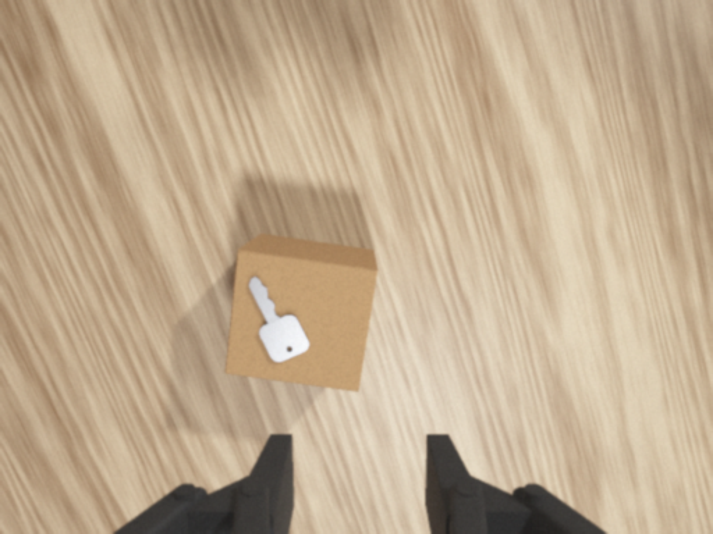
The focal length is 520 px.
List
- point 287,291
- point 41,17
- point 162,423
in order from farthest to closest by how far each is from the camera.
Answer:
1. point 162,423
2. point 41,17
3. point 287,291

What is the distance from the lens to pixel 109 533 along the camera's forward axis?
396 millimetres

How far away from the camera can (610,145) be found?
13.34 inches

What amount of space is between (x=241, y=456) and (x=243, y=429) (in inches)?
0.88

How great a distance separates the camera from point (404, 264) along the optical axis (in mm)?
355

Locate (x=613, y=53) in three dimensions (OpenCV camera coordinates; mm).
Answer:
(163, -135, 328)

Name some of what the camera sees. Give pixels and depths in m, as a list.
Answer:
- box (318,303): 0.287 m
- key (279,327): 0.286 m

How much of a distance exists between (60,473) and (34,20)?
0.32 m

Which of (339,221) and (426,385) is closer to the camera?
(339,221)

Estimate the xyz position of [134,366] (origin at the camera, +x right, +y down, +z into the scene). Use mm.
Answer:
(-158, 71, 369)

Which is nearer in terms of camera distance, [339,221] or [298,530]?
[339,221]

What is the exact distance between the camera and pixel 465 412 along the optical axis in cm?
37.5

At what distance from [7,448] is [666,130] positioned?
0.51 meters

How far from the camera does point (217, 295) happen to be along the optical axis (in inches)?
14.14

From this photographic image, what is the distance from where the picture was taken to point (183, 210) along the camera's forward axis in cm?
34.8

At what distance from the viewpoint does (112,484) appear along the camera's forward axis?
0.39 meters

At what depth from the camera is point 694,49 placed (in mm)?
327

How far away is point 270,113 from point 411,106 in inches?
3.59
